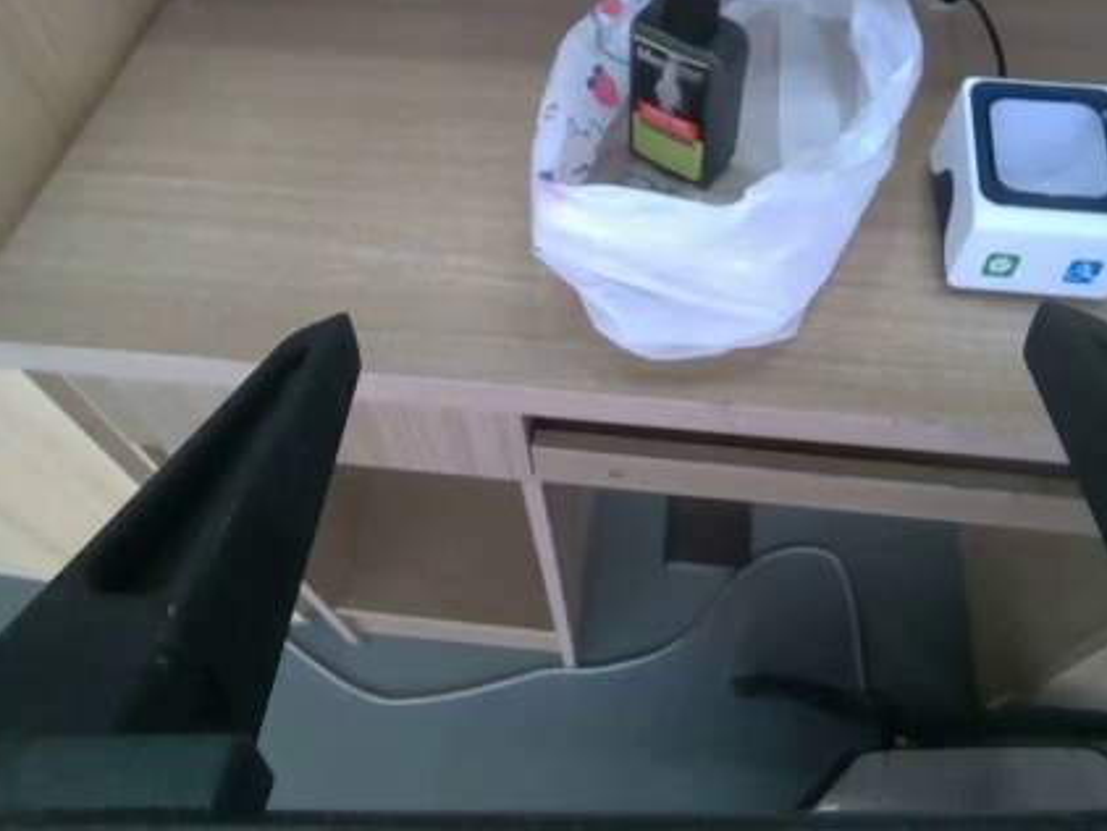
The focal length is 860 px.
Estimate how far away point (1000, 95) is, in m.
0.49
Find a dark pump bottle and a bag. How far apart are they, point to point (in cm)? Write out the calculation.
Dark pump bottle: at (688, 40), depth: about 46.0 cm
Bag: at (699, 268), depth: about 41.1 cm
Difference across the image: about 12.9 cm
Depth difference = 46.0 - 41.1 = 4.9 cm
Total distance = sqrt(difference across the image^2 + depth difference^2) = sqrt(12.9^2 + 4.9^2) = 13.8 cm
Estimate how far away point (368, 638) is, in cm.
108.3
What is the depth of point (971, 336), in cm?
47.7
